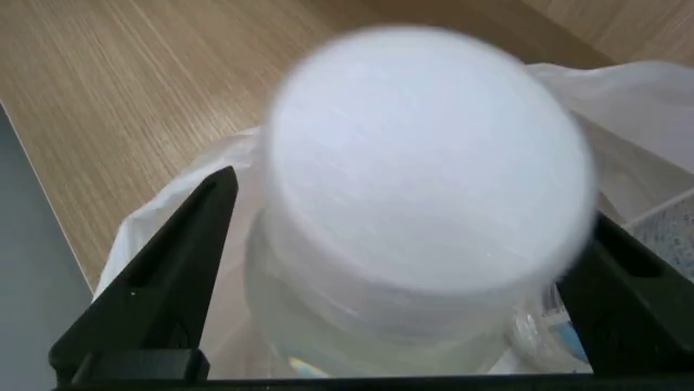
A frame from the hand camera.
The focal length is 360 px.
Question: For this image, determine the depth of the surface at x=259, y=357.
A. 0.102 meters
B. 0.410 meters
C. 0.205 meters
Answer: C

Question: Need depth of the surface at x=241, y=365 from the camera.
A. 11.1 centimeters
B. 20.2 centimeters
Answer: B

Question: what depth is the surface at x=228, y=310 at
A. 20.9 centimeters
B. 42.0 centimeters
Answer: A

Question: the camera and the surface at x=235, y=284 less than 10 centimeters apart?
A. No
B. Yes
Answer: A

